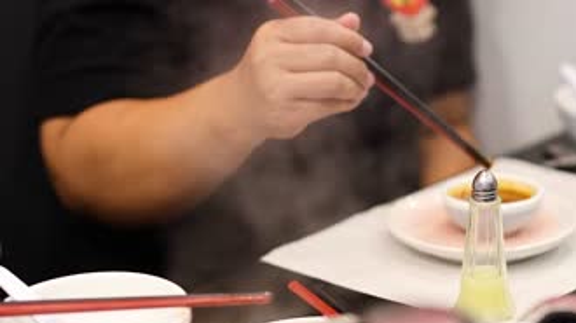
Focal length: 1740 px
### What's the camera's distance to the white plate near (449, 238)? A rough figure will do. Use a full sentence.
Judging by eye, the white plate near (449, 238) is 5 feet from the camera.

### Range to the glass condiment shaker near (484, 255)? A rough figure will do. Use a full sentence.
The range from the camera to the glass condiment shaker near (484, 255) is 5 feet.

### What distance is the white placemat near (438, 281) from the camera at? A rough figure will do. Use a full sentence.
The white placemat near (438, 281) appears at a camera distance of 5 feet.

